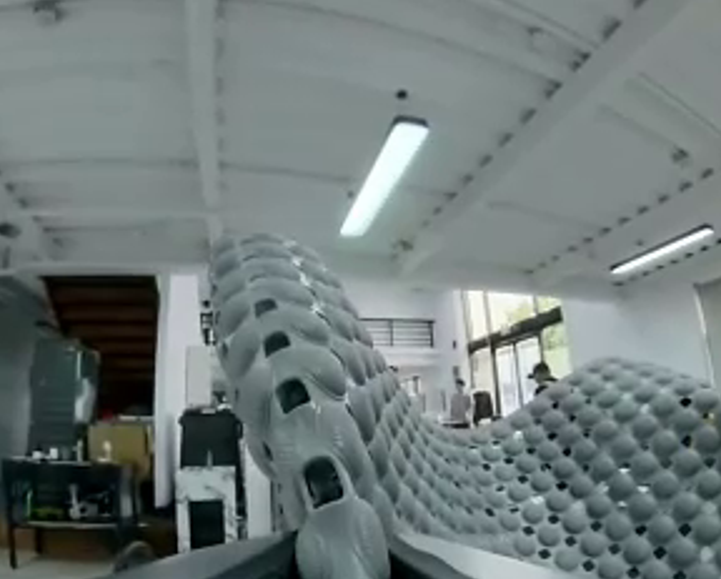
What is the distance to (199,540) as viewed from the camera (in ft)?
7.517

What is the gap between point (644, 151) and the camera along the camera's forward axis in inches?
95.71

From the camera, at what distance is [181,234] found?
10.847 ft

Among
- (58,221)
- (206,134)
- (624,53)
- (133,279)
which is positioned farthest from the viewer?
(133,279)

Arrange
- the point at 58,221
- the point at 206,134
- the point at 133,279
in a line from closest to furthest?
1. the point at 206,134
2. the point at 58,221
3. the point at 133,279

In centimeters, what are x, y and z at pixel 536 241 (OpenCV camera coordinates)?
(187.9, -54.1, 392.5)

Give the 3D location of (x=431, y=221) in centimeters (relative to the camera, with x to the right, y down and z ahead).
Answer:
(63.5, -61.0, 339.9)

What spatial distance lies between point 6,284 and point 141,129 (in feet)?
9.308

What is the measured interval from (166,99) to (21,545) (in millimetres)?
3699

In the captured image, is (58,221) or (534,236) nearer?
(58,221)

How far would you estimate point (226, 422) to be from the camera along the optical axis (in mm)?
3107

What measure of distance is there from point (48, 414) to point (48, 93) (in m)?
2.782

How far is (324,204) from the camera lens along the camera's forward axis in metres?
3.106

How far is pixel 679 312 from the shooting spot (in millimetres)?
4417

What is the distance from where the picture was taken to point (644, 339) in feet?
15.801

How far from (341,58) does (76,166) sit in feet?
6.304

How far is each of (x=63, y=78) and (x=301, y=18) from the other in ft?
4.157

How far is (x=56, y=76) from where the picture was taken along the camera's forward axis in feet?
5.130

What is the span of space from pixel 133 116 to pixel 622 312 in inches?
247.70

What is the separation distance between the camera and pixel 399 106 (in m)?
2.142

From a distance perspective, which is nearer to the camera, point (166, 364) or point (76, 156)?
point (76, 156)

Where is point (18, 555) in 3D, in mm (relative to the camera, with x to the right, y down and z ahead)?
(-2870, 2110, 1991)

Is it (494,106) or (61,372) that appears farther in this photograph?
(61,372)
